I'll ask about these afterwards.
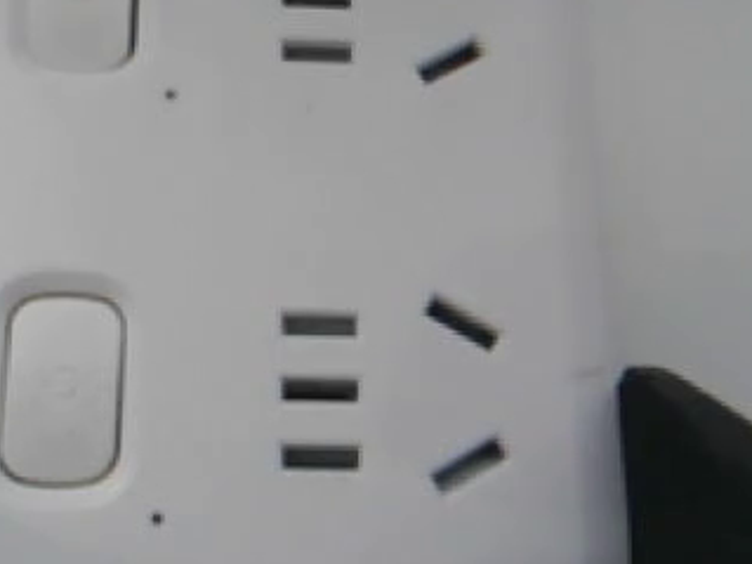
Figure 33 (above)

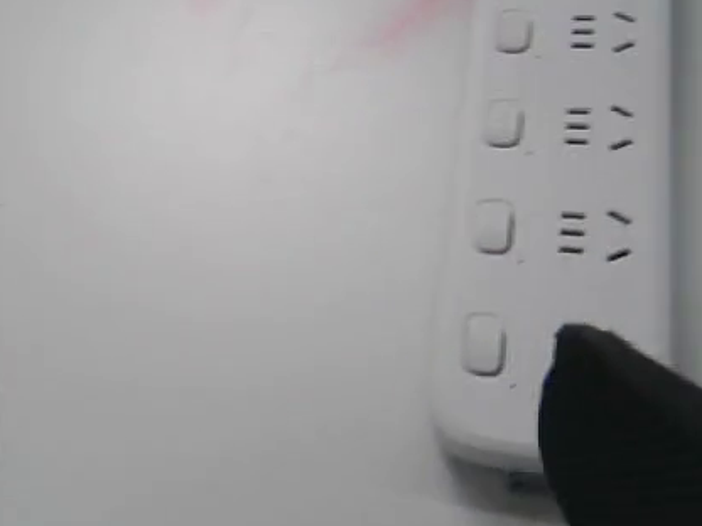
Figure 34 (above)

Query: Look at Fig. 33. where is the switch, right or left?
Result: left
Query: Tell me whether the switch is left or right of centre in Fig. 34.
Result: right
